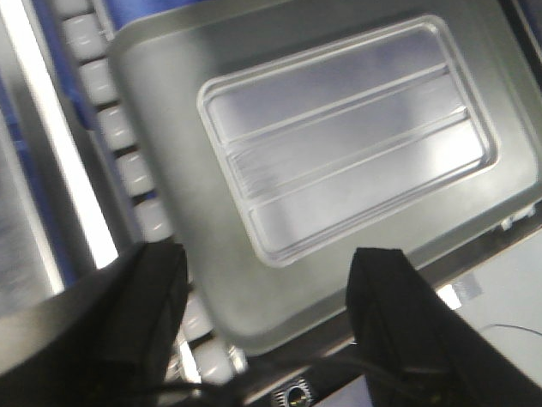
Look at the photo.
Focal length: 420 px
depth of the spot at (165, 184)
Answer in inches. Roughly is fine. 12in
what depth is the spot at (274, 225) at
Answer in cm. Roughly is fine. 32cm
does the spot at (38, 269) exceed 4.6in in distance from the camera yes
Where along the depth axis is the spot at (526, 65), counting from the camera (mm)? 372mm
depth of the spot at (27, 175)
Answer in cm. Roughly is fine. 27cm
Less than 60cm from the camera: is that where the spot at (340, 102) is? yes
